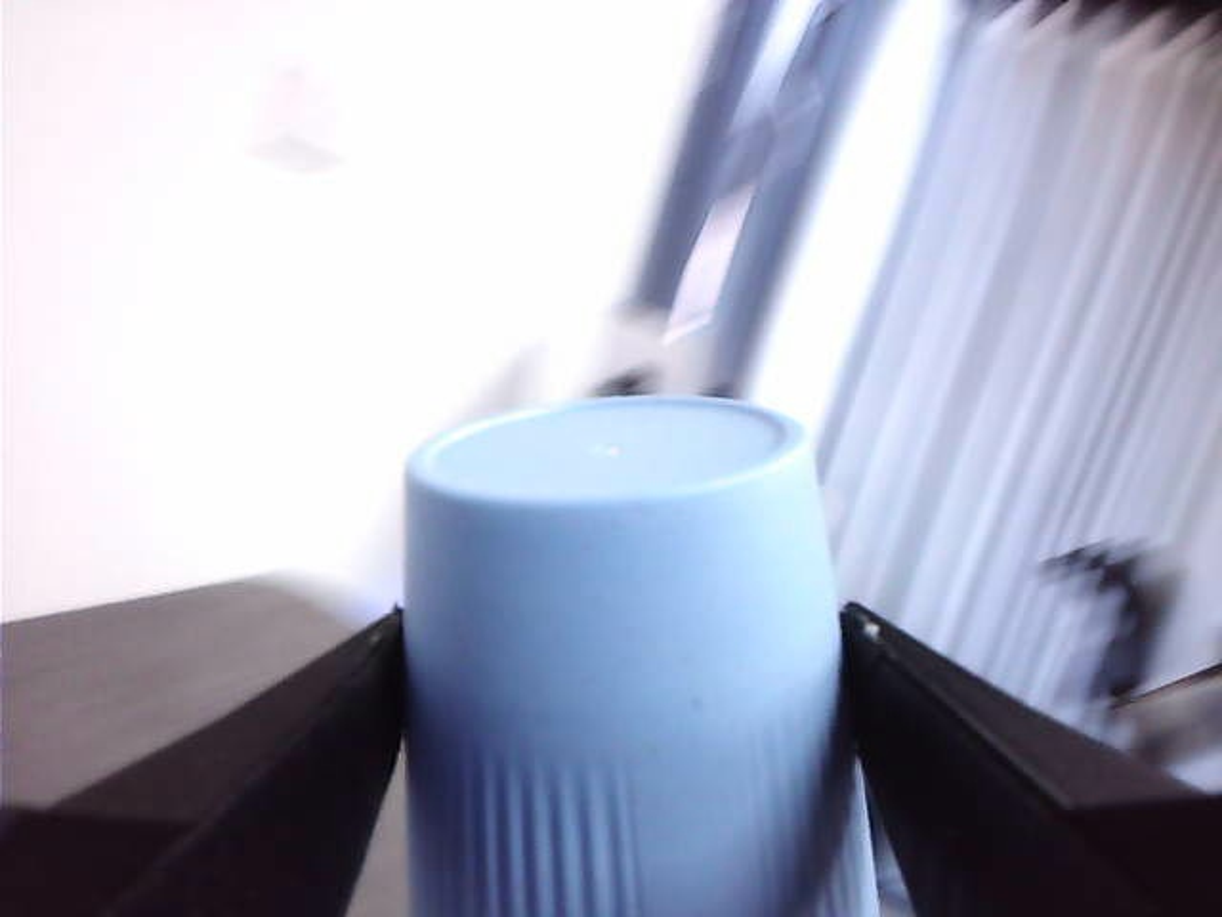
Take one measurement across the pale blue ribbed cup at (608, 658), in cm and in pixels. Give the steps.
Physical span: about 5.8 cm
Edge pixels: (408, 663), (841, 653)
Span in pixels = sqrt((841 - 408)^2 + (663 - 653)^2) = 433 px
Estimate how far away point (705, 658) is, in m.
0.100
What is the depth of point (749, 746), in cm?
10.3
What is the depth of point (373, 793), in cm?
11.4
